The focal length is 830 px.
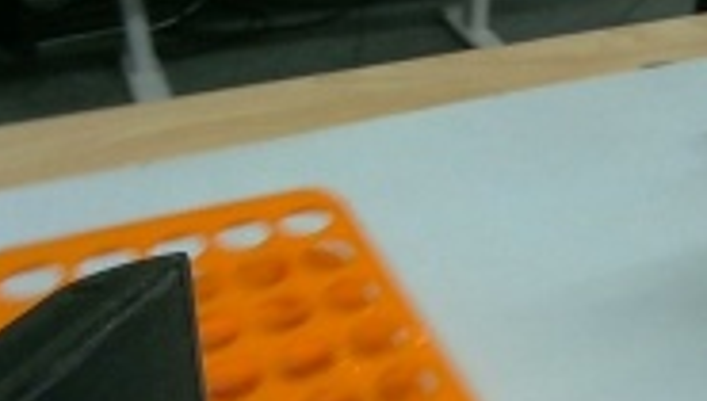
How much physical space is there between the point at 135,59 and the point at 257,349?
1.609 metres

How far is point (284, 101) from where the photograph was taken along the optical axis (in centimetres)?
52.6

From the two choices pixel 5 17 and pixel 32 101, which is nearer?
pixel 5 17

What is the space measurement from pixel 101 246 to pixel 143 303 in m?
0.230

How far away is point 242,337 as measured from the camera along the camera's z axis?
0.867ft

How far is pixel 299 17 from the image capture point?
6.893 ft

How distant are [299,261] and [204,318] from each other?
0.039 m

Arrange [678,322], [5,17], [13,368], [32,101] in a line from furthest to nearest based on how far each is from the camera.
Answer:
[32,101], [5,17], [678,322], [13,368]

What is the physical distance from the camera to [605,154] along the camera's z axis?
43.8cm

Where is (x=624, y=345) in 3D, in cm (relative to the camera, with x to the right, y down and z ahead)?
(10.9, 5.8, 31.9)

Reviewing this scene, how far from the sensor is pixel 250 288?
0.956 ft

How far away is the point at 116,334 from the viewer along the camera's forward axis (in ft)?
0.257

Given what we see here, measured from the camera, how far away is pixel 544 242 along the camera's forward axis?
37.6 centimetres

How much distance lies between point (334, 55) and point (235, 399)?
1.739 m

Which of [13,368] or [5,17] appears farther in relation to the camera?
[5,17]

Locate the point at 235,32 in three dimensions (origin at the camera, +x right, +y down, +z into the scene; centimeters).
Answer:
(-25.7, -38.2, 202.7)

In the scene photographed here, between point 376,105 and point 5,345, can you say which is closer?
point 5,345

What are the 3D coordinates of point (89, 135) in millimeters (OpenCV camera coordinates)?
(-139, -34, 494)

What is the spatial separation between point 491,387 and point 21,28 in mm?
1534

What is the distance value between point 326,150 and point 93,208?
0.112m

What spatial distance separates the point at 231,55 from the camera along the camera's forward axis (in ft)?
6.335

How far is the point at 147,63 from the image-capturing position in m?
1.791

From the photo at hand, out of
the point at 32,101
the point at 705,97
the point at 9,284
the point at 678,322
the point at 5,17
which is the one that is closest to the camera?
the point at 9,284
